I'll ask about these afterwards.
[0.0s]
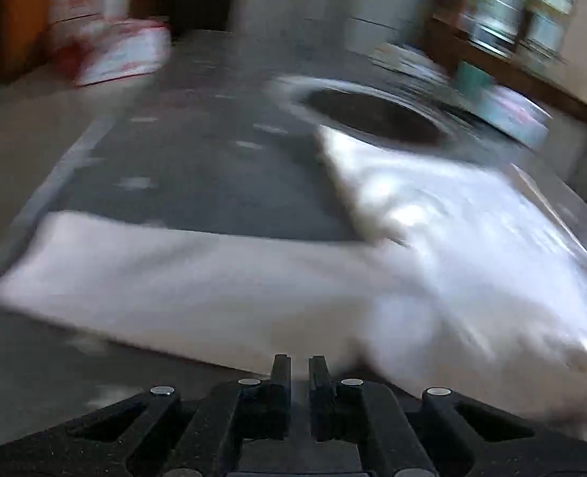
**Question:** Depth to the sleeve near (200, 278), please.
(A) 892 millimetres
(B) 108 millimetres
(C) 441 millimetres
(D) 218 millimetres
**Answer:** (D)

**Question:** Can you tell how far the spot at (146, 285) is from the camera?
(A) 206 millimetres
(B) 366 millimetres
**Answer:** (A)

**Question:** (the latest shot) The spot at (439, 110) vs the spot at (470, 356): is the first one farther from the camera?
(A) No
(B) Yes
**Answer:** (B)

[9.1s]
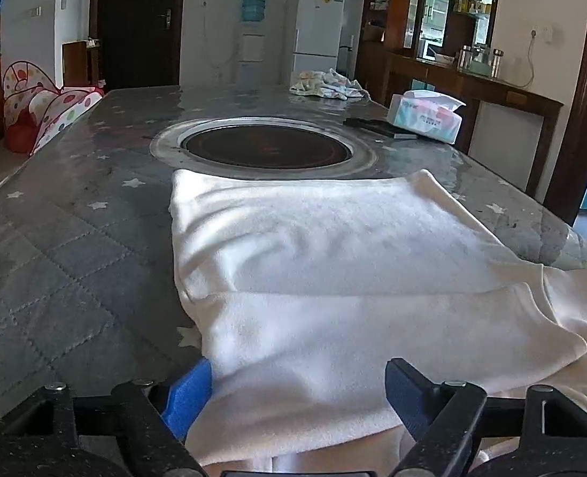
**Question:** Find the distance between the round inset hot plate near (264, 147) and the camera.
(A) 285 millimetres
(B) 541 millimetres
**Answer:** (B)

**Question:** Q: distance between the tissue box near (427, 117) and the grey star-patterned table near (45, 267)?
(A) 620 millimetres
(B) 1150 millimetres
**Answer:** (A)

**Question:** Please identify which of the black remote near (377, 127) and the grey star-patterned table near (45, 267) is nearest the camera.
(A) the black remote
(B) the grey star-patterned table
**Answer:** (B)

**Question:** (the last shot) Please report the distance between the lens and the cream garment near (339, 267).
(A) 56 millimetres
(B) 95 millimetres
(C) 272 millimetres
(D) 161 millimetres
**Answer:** (C)

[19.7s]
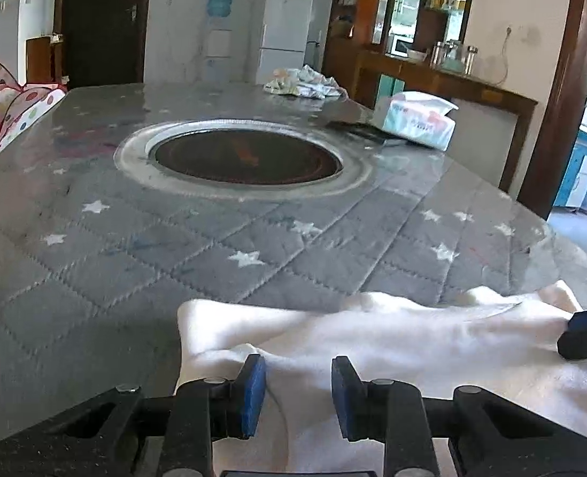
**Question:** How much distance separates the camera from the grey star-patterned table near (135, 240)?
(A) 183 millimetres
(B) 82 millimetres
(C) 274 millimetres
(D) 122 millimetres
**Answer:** (C)

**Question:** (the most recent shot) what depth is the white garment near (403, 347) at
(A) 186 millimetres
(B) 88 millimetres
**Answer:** (A)

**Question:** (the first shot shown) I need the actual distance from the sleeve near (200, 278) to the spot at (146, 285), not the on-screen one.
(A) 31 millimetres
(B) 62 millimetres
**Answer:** (A)

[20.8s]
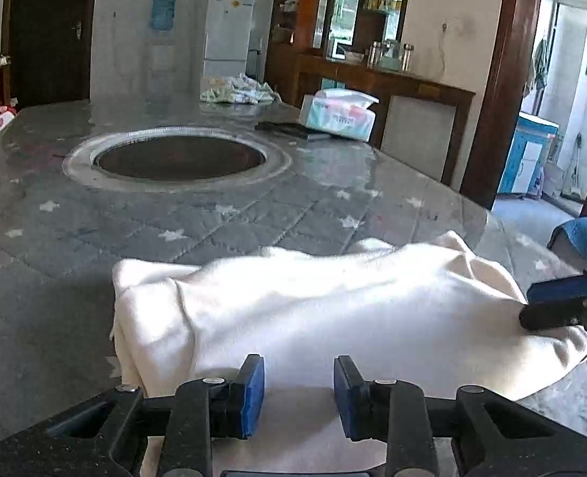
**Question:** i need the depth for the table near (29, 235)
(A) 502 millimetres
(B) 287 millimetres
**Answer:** (B)

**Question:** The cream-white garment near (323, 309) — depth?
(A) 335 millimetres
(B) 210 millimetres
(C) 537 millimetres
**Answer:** (B)

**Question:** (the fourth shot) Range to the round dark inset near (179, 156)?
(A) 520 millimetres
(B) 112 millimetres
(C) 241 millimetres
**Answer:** (A)

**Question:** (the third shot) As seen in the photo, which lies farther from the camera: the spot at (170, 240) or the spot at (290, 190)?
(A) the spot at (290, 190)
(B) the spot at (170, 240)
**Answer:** (A)

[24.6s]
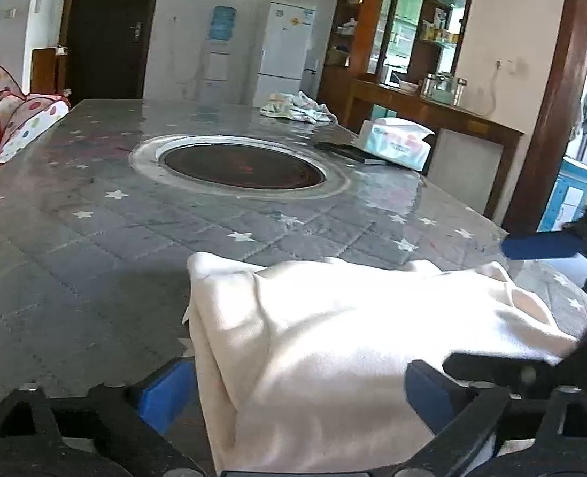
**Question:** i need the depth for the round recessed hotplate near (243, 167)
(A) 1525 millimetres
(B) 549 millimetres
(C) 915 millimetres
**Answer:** (B)

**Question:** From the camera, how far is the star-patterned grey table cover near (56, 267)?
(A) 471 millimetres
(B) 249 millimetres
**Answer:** (B)

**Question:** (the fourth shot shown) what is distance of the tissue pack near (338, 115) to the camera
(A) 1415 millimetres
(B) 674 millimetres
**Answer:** (B)

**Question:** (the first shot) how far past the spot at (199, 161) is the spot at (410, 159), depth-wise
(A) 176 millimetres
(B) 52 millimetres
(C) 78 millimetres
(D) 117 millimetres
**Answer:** (C)

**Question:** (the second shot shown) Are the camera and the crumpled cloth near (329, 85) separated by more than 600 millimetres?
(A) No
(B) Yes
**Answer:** (B)

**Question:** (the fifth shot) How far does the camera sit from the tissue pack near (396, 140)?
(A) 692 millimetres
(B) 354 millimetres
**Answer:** (A)

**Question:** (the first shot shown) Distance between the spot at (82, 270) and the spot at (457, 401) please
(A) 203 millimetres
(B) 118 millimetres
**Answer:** (A)

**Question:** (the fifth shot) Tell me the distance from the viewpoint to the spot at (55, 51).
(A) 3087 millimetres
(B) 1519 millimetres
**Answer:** (A)

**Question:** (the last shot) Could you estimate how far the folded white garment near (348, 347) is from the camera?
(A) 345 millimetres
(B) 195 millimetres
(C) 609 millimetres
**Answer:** (B)

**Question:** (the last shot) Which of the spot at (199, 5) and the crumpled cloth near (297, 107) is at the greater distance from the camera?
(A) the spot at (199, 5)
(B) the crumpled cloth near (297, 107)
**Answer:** (A)

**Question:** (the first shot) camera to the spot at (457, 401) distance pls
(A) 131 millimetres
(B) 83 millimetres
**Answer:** (B)

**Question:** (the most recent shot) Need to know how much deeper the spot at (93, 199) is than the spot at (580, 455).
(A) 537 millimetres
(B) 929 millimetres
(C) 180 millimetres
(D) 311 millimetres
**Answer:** (D)

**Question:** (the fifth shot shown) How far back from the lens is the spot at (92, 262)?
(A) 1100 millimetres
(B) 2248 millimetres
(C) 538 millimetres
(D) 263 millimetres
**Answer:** (D)

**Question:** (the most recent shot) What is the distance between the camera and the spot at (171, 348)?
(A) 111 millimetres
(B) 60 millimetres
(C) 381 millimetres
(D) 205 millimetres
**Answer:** (D)

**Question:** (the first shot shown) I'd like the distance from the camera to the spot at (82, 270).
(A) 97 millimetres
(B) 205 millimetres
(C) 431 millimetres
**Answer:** (B)

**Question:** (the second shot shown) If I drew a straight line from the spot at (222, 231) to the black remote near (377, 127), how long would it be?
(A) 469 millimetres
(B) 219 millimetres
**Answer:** (A)

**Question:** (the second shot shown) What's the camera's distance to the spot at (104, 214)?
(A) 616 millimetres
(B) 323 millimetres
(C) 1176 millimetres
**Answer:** (B)

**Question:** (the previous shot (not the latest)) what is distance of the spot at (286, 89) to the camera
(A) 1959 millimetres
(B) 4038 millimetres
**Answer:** (B)

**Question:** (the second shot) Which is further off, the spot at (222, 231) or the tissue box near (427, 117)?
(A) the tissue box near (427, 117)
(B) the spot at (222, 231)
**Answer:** (A)

